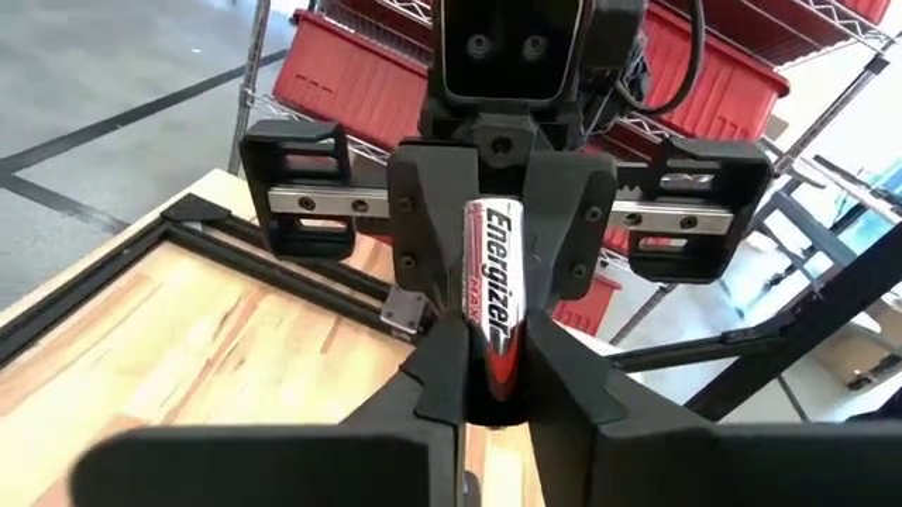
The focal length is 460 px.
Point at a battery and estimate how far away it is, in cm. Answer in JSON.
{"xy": [492, 302], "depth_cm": 9.6}
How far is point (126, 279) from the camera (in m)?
0.520
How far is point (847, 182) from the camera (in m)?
3.321
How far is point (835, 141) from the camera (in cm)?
334.2
